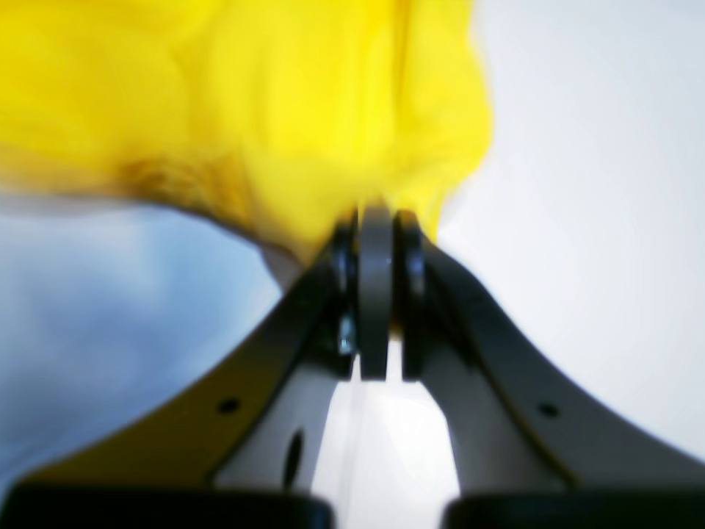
The spot at (x=73, y=411) closer than 10 cm to the lens?
[1] Yes
[2] No
[2]
Which sits further from the lens, the spot at (x=38, y=384) or the spot at (x=610, y=94)?
[1] the spot at (x=38, y=384)
[2] the spot at (x=610, y=94)
[2]
Going by depth from the camera, is the spot at (x=611, y=56) the nearer one relative to the spot at (x=661, y=412)?
[1] Yes
[2] No
[2]
depth of the spot at (x=482, y=65)
[1] 51 cm
[2] 25 cm
[2]
How far is the spot at (x=73, y=411) to the spot at (x=611, y=56)?
[1] 72 cm
[2] 250 cm
[3] 39 cm
[4] 135 cm
[3]
